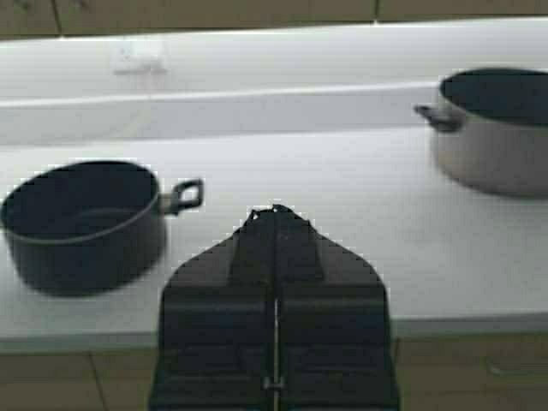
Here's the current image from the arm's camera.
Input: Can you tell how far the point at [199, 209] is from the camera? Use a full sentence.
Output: Looking through the camera, the point at [199, 209] is about 88.3 cm away.
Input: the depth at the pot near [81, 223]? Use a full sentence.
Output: From the viewpoint of this photo, the pot near [81, 223] is 84.5 cm away.
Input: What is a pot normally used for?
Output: It is normally used for cooking food, such as boiling or stewing.
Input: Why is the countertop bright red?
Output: The countertop isn't red; it is white.
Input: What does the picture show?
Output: A black robot gripper faces a white kitchen counter with a dark pot on the left and a larger grey pot on the right.
